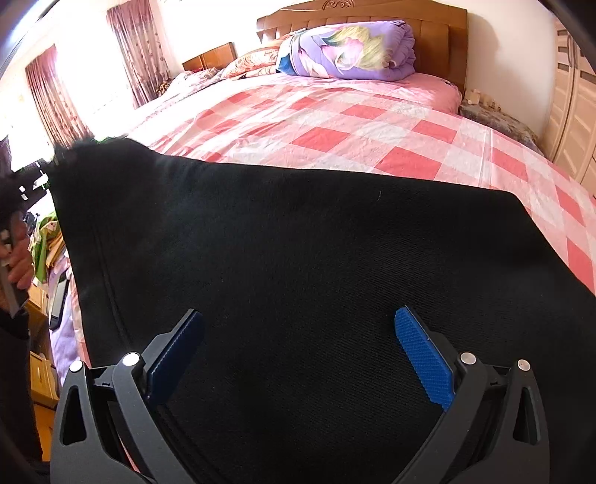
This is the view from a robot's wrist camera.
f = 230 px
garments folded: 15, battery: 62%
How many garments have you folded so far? 15 garments
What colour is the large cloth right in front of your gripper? Black
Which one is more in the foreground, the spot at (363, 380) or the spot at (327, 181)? The spot at (363, 380)
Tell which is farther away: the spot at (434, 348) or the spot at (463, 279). The spot at (463, 279)
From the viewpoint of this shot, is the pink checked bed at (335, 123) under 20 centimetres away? No
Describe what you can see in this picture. A gripper with blue pads is in front of a dark piece of fabric, with a bed, rolled-up bedding, curtains and a wardrobe in the bedroom behind it.
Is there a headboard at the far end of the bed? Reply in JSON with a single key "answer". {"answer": "yes"}
